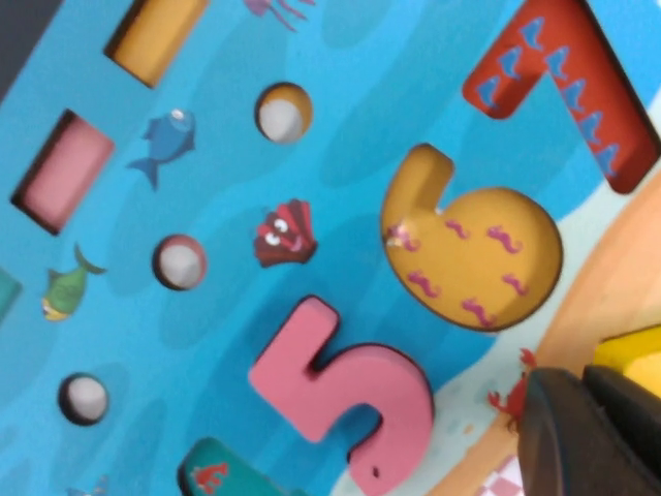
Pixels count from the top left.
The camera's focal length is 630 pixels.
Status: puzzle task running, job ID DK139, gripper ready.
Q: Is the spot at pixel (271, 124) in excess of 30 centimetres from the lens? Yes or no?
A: no
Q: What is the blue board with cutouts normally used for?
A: Learning numbers by fitting pieces
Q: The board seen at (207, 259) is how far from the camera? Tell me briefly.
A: Depth: 13.5 centimetres.
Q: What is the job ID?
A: The job ID is DK139.
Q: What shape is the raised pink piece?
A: It is shaped like the number 5.
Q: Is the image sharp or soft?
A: Somewhat soft and blurry
